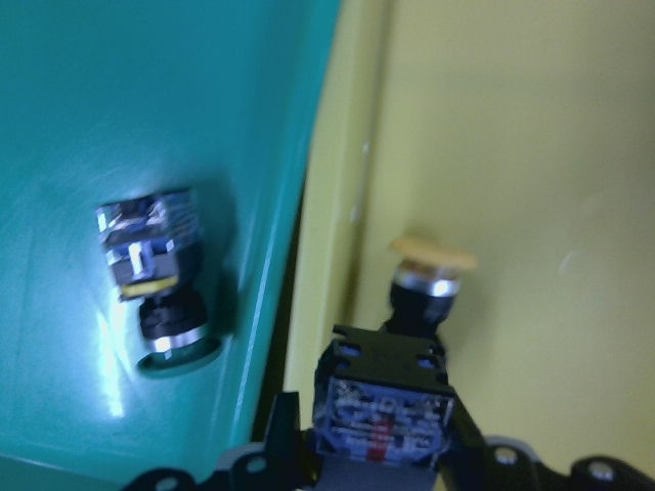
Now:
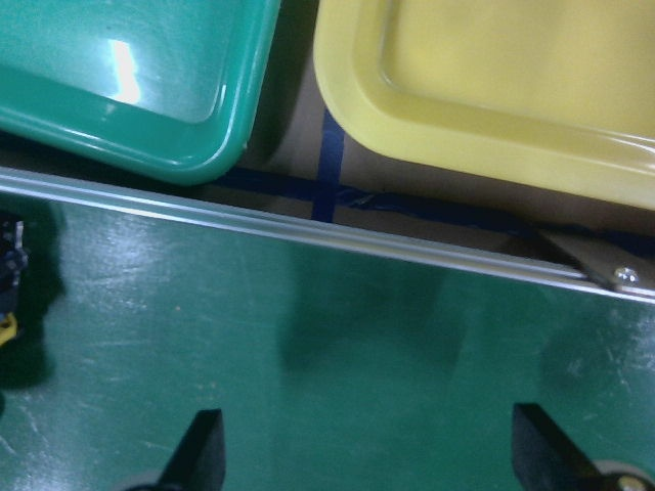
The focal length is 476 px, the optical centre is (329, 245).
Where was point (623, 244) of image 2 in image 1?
out of view
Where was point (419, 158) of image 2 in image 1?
out of view
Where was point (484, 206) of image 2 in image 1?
out of view
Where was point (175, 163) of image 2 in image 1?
out of view
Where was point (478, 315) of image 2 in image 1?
out of view
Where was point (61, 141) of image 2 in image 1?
out of view
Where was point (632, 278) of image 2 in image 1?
out of view
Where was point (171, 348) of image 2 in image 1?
out of view
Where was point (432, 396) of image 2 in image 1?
out of view
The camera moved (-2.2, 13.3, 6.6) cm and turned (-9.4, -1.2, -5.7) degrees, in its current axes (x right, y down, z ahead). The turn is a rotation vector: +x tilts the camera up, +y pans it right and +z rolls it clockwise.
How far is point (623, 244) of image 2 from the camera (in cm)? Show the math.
Match in image 1: out of view, so can't triangulate
Depth by eye ≈ 21.2 cm
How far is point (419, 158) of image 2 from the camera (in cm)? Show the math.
Match in image 1: out of view, so can't triangulate
Depth by eye ≈ 17.7 cm
